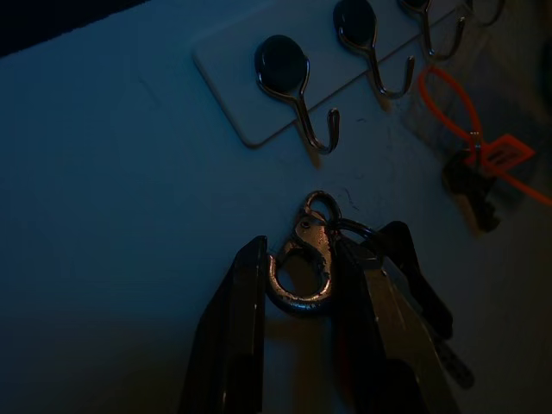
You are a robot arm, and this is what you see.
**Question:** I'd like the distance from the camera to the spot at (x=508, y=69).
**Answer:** About 0.196 meters

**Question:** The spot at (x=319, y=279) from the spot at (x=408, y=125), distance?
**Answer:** About 0.089 meters

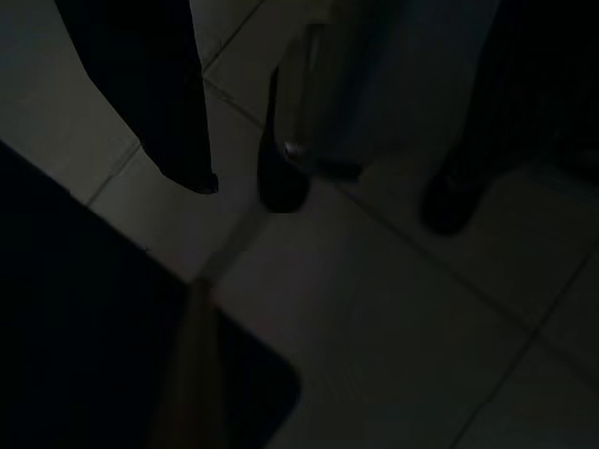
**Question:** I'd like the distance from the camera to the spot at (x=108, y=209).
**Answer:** About 0.641 meters

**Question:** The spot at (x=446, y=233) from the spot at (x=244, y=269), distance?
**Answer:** About 0.285 meters

